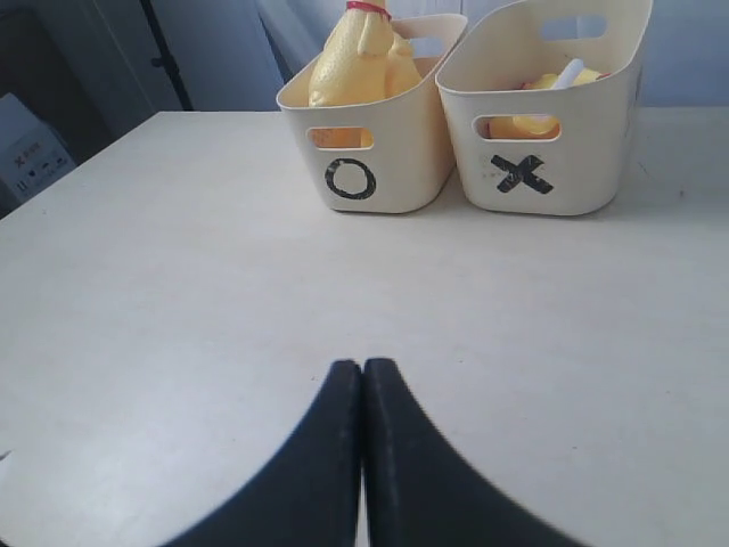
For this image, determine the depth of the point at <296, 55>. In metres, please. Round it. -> 1.30
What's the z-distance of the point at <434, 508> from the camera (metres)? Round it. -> 0.07
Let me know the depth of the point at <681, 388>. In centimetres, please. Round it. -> 39
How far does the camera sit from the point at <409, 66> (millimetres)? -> 653
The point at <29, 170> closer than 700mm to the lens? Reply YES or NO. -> NO
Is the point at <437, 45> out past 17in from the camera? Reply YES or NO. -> YES
